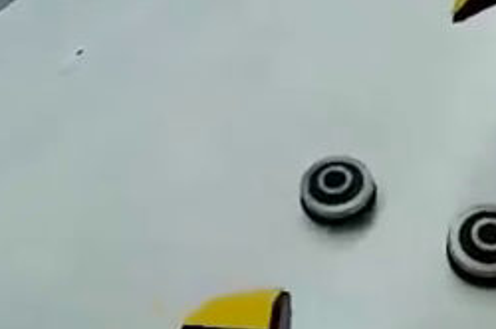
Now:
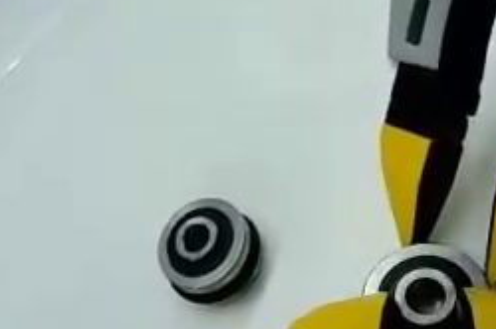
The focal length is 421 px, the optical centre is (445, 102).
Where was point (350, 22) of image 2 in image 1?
[452, 51]
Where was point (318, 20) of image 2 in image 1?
[427, 45]
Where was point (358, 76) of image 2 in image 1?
[456, 93]
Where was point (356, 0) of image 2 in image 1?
[458, 34]
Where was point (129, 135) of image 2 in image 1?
[265, 102]
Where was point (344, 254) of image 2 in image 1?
[434, 209]
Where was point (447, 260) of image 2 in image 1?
out of view
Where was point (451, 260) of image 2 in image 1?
out of view
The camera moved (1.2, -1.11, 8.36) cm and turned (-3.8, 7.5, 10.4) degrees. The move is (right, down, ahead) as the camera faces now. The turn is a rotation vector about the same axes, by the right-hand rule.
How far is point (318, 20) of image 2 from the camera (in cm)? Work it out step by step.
Match in image 1: (427, 45)
Lens distortion: too large to triangulate
Depth by eye ≈ 26.9 cm
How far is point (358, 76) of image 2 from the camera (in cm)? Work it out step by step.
Match in image 1: (456, 93)
Lens distortion: small
With the camera's turn undone = (456, 93) rotated by (3.8, -7.5, -10.4) degrees = (397, 68)
Disparity in x = 397 - 358 = 39 px
Pixels from centre = 397 - 445 = -48 px
Depth = (focal length * move right - pixels from centre * move ahead) / disparity = (421 * 1.2 - (-48) * 8.36) / 39 = (505.2 - (-401.28)) / 39 = 906.48 / 39 = 23.2 cm
